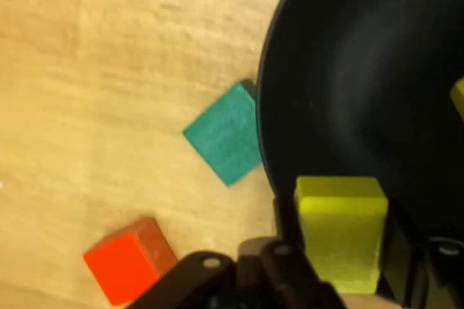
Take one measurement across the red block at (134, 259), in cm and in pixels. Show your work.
Real size ≈ 4.5 cm
Opposite edges: (97, 282), (166, 240)
Size in the image = √((166 - 97)² + (282 - 240)²) = 81 px
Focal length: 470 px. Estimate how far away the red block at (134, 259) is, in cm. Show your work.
Depth = focal length · real size / size in the image = 470 · 4.5 / 81 = 26.1 cm
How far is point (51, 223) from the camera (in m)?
0.30
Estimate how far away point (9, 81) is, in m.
0.27
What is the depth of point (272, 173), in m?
0.20
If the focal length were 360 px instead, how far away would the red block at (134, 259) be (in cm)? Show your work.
Depth = focal length · real size / size in the image = 360 · 4.5 / 81 = 20.0 cm
